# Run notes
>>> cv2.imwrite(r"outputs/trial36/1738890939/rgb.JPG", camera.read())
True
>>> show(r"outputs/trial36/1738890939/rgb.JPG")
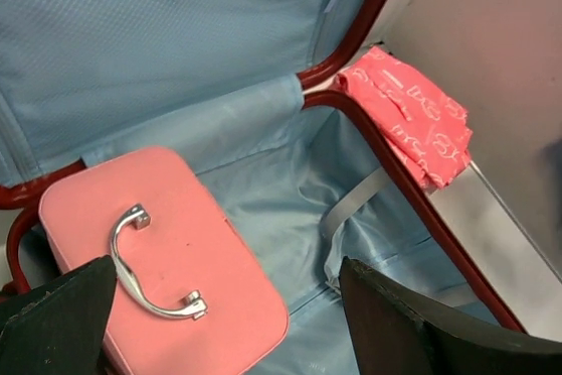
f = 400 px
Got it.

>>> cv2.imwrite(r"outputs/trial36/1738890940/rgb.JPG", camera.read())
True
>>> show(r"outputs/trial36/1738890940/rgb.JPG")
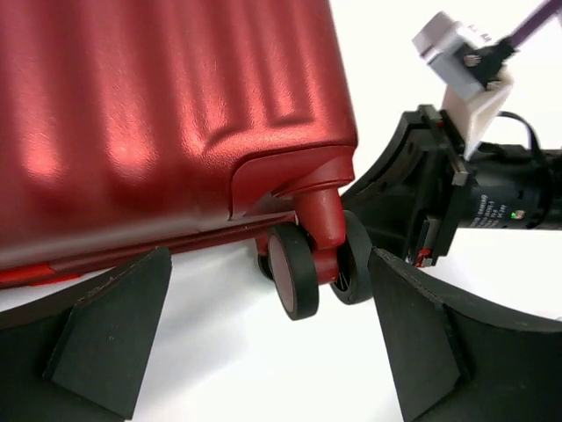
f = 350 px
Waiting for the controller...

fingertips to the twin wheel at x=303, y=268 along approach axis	1.3 cm.
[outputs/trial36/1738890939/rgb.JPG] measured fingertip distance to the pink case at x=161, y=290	14.3 cm.
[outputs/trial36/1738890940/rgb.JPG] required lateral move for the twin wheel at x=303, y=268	Right.
